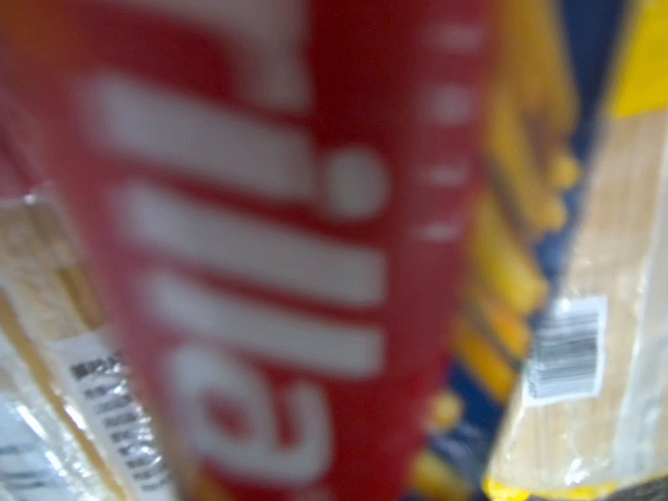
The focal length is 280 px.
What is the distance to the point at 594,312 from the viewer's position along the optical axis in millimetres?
78

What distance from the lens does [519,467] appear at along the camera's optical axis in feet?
0.34

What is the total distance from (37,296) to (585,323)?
5.50 inches

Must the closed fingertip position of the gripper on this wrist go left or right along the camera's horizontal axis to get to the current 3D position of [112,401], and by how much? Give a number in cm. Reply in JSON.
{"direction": "left", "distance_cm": 5.9}

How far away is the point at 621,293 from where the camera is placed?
0.07 m

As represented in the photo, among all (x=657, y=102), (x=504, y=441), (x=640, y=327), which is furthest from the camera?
(x=504, y=441)

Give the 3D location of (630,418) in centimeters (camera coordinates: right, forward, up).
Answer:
(10.3, 9.2, -5.4)

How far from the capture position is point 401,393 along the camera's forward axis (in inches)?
3.13

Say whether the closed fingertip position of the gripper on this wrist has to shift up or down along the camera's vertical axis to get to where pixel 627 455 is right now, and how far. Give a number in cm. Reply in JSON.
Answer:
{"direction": "down", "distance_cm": 2.2}

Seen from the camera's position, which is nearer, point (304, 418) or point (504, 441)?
point (304, 418)

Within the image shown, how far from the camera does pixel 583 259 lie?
72 millimetres

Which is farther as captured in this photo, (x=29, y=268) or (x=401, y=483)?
(x=401, y=483)

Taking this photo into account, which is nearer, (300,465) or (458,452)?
(300,465)

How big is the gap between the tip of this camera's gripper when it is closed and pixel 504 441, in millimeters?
61

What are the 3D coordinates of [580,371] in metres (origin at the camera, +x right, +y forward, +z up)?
(0.079, 0.086, -0.036)

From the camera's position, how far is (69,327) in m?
0.07

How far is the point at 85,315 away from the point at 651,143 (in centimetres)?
13.3

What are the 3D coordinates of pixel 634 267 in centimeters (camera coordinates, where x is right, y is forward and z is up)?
(8.2, 7.2, -0.4)

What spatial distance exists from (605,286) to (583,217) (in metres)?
0.02

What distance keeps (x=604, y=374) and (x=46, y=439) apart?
159 mm

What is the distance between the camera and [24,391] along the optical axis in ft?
0.23

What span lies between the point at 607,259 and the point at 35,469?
0.16 m

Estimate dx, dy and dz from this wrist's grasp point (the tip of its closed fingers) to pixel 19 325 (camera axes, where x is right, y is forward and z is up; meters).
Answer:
(-0.073, -0.031, 0.033)

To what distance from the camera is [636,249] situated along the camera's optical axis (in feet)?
0.23

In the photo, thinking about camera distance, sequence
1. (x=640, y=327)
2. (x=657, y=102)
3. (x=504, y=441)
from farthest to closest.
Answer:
(x=504, y=441) > (x=640, y=327) > (x=657, y=102)

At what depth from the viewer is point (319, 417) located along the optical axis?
0.210 ft

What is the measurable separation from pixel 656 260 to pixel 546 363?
1.58 inches
